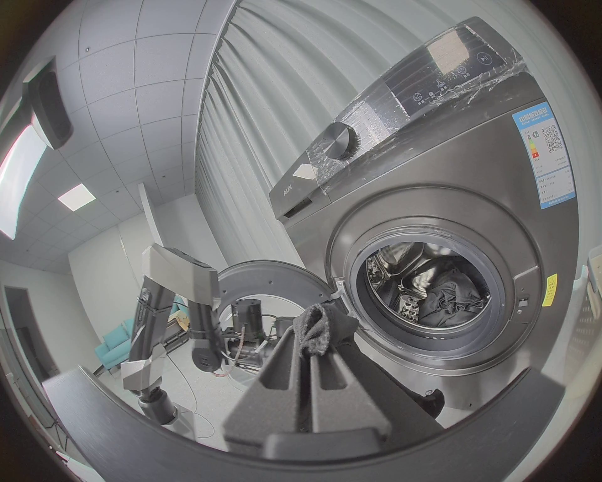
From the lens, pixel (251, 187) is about 1.56m away.
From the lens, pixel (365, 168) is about 0.23m away.
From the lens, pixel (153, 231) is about 2.57m away.
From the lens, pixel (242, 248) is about 2.53m away.
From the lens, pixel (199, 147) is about 2.41m away.
